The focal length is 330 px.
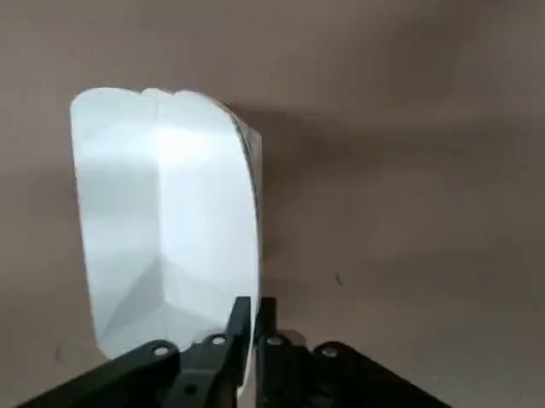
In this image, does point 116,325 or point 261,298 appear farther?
point 116,325

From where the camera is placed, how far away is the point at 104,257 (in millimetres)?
181

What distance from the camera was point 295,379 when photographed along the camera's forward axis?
3.22 inches

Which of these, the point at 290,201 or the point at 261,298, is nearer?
the point at 261,298

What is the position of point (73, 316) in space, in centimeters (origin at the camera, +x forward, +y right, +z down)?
(21.9, -13.3, 7.5)

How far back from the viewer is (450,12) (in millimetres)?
165

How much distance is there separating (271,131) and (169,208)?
69 millimetres

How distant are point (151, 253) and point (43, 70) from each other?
11.4 centimetres

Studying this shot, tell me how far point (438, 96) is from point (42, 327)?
287 mm

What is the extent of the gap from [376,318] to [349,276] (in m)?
0.04

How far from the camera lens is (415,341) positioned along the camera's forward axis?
21.5 cm

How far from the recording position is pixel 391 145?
0.602 feet

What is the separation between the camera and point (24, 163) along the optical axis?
193 mm

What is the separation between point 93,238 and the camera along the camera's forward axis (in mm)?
174

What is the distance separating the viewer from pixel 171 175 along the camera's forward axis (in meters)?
0.16

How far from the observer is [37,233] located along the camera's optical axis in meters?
0.20

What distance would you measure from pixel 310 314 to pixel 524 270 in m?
0.14

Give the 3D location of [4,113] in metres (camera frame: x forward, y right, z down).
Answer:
(0.186, -0.150, -0.051)

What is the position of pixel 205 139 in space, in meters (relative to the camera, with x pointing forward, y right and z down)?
(0.146, -0.029, -0.028)

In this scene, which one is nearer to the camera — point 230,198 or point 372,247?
point 230,198

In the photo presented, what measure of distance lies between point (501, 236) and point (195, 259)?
0.18 metres
